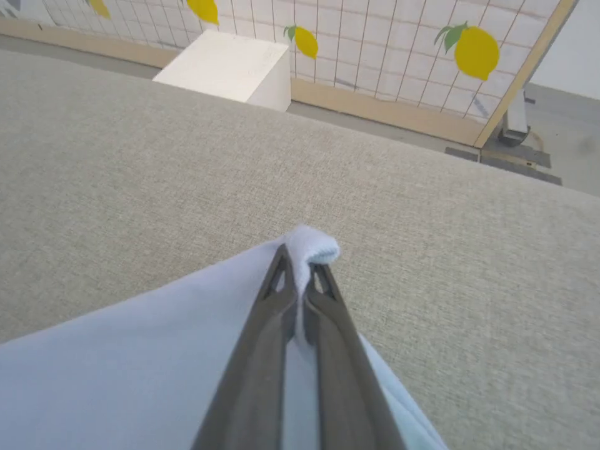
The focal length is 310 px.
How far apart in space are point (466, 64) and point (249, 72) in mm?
427

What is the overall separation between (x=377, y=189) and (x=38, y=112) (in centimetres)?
27.2

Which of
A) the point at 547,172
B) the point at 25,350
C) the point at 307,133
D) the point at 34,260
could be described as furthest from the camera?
the point at 547,172

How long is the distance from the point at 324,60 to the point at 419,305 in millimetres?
672

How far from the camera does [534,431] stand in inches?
4.88

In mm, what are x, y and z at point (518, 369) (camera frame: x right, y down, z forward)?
(97, 64, 138)

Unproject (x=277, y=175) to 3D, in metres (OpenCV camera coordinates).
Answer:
(-0.014, -0.032, 0.200)

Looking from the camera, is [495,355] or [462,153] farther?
[462,153]

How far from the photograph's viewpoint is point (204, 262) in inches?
6.35

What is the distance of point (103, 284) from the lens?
6.00 inches

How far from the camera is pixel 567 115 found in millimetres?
766

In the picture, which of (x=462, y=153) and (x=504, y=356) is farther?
(x=462, y=153)

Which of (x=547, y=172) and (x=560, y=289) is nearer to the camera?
(x=560, y=289)

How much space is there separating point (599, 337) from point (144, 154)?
278 mm

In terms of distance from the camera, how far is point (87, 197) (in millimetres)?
184

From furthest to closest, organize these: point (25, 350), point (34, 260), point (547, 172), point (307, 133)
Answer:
point (547, 172) > point (307, 133) > point (34, 260) > point (25, 350)

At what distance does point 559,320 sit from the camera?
15.1cm

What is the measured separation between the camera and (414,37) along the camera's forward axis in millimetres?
585

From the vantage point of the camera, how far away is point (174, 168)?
0.200m

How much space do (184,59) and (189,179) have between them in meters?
0.617

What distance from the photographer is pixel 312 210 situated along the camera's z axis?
0.603 ft

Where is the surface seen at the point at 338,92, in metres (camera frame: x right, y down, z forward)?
(0.093, -0.319, 0.739)

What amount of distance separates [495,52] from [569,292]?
566 mm
